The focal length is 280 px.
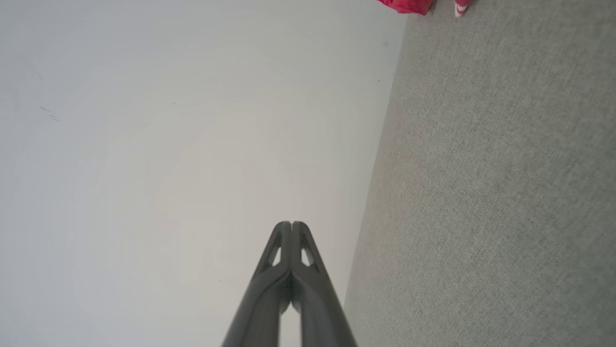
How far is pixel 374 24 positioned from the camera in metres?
0.52

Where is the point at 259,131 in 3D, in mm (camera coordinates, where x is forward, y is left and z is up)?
(577, 102, 86)

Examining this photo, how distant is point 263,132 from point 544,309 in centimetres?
51.0

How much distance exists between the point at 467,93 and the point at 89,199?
0.69 metres

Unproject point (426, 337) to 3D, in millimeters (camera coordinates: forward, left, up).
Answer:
(237, -100, -138)

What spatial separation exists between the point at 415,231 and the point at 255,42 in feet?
1.41

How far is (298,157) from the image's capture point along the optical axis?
2.016ft

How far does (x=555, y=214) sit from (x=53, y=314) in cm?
102.7

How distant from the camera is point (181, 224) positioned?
24.67 inches

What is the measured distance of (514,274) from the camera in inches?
6.15

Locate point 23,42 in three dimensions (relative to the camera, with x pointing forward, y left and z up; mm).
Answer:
(421, 476, 222)

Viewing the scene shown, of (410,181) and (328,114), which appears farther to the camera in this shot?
(328,114)

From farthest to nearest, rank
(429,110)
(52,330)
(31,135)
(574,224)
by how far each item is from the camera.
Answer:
1. (52,330)
2. (31,135)
3. (429,110)
4. (574,224)

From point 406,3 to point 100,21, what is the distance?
1.564ft

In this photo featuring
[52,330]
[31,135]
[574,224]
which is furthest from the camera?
[52,330]

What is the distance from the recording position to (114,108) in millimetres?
494

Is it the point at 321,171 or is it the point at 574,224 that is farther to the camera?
the point at 321,171

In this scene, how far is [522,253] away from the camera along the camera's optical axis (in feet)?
0.50

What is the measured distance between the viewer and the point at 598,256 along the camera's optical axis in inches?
4.60

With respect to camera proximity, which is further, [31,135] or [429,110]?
[31,135]

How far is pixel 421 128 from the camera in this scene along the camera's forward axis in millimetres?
259

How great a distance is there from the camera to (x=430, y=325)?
0.761ft

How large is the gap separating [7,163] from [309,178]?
0.62 m
